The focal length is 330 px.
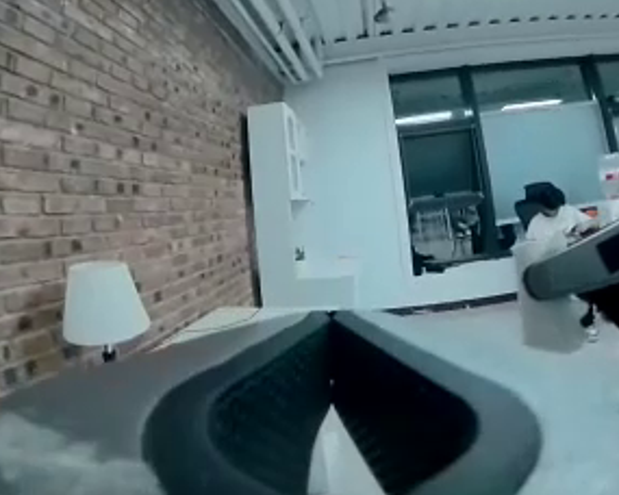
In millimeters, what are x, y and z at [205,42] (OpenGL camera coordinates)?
(-608, 1117, -1545)

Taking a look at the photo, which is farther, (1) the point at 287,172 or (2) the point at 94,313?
(1) the point at 287,172

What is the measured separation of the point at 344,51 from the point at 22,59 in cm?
294.3

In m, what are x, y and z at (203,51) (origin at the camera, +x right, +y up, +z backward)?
(-0.603, 1.040, -1.520)

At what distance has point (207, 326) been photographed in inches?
54.44

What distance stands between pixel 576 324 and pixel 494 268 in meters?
3.279

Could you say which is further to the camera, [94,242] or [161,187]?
[161,187]

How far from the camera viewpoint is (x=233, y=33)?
1909 mm

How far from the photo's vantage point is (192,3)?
1373 mm

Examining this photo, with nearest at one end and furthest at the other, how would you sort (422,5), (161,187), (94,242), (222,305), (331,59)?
1. (94,242)
2. (161,187)
3. (222,305)
4. (422,5)
5. (331,59)

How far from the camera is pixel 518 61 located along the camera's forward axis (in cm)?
287.3

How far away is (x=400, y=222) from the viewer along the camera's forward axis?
3018mm

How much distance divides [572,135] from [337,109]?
2641mm

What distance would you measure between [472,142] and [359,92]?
1.331 meters

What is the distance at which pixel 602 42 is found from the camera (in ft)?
7.809

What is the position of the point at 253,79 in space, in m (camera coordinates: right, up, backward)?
(-0.451, 1.272, -2.267)

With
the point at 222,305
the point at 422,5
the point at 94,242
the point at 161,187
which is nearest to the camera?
the point at 94,242

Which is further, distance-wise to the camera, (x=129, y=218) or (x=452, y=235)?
(x=452, y=235)

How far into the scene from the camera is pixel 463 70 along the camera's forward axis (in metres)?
3.001

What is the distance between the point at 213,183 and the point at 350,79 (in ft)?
6.671

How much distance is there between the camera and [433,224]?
130.63 inches

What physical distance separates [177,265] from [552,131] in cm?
375.8

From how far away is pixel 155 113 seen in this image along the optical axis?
1187mm
